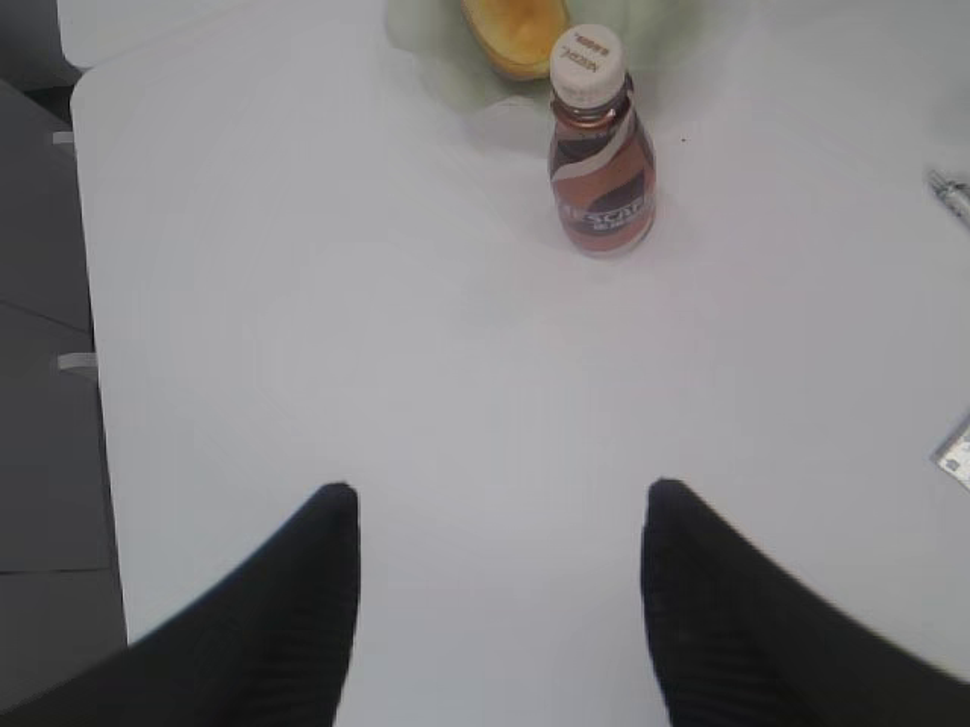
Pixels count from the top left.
Query: how far to the coffee bottle from the fingertips
Use centimeters.
Result: Measured at the fingertips, my distance to the coffee bottle is 27.2 centimetres.
Query: How far am I from the white pen, measured at the fingertips in centimeters?
Result: The straight-line distance between the gripper tips and the white pen is 41.8 centimetres.
